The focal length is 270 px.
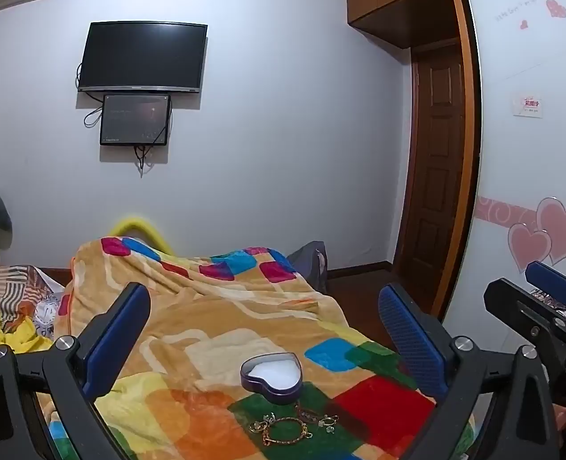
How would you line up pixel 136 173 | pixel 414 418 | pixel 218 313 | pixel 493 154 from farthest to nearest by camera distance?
1. pixel 136 173
2. pixel 493 154
3. pixel 218 313
4. pixel 414 418

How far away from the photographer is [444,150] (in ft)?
5.78

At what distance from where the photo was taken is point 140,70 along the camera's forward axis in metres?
1.15

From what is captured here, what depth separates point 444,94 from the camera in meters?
1.65

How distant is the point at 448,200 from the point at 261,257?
154.9 cm

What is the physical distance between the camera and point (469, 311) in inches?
42.16

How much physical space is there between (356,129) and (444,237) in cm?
106.2

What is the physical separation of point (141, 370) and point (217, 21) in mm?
1785

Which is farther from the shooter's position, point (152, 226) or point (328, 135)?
point (328, 135)

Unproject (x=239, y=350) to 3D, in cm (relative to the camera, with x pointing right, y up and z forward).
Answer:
(-8.1, -23.5, 49.1)

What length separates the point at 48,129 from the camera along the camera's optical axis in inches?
41.50

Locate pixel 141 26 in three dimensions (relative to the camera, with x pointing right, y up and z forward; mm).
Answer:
(-783, 1130, 1058)

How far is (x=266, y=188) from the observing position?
173.5cm

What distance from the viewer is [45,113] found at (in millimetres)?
1018

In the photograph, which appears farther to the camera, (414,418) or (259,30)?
(259,30)

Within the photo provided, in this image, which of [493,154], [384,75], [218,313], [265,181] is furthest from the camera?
[384,75]

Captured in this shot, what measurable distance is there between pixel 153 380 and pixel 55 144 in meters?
1.52

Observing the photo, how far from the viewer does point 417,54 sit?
5.851 feet

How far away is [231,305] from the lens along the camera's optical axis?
61.3 centimetres

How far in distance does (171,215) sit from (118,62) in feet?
3.16

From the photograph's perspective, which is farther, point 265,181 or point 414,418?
point 265,181

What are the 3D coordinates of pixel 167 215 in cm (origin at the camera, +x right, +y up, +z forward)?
(-68.1, 7.7, 151.8)

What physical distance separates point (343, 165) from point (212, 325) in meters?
1.66
